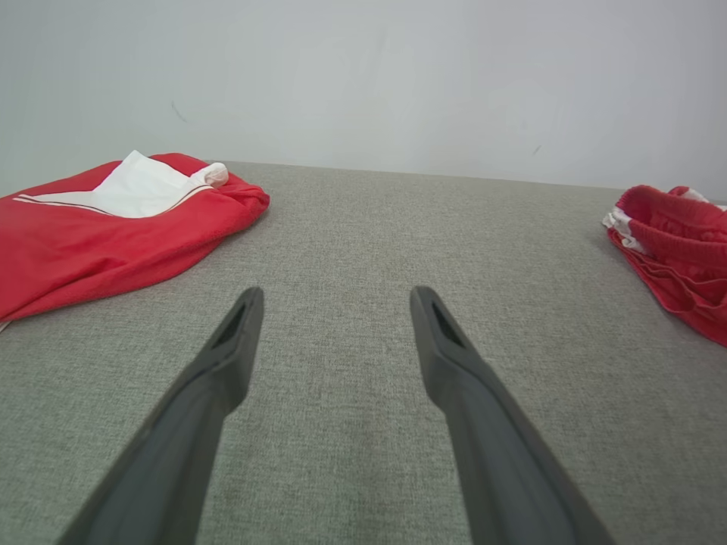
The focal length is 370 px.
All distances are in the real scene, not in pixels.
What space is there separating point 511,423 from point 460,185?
0.36 meters

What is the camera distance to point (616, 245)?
0.30m

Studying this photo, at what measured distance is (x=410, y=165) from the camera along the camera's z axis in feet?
1.94

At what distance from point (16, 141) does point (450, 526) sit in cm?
78.8

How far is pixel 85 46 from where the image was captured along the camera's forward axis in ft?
1.59

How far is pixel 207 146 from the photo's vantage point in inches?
22.15

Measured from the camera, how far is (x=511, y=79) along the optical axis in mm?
531

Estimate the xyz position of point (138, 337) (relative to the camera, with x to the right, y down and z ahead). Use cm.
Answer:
(-12.2, 3.5, 18.7)

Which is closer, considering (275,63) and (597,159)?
(275,63)

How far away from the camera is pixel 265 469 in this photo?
0.14 meters

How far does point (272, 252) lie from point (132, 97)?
1.507 ft

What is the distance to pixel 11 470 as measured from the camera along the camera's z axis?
13.1 cm

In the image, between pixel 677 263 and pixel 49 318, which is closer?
pixel 49 318

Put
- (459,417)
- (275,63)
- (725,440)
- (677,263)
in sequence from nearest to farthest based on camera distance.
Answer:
(459,417) → (725,440) → (677,263) → (275,63)

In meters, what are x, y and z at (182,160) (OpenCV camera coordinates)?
(-0.177, -0.110, 0.348)

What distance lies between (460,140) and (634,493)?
51.0 centimetres

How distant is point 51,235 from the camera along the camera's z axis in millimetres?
212
